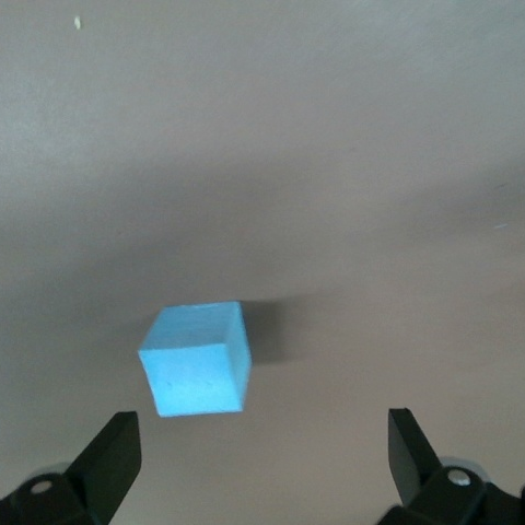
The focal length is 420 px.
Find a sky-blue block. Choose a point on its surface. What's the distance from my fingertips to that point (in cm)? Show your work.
Where the fingertips would meet: at (264, 418), depth ≈ 16.4 cm
Sky-blue block: at (194, 352), depth ≈ 27.6 cm
Forward = object depth - fingertip depth = 27.6 - 16.4 = 11.2 cm
Right of the fingertips ≈ -5.3 cm
Down from the fingertips ≈ -0.2 cm
Distance = sqrt(forward^2 + right^2 + down^2) = sqrt(11.2^2 + (-5.3)^2 + (-0.2)^2) = 12.4 cm
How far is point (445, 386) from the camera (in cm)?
35.7
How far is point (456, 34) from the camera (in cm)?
25.3
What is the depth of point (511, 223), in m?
0.30
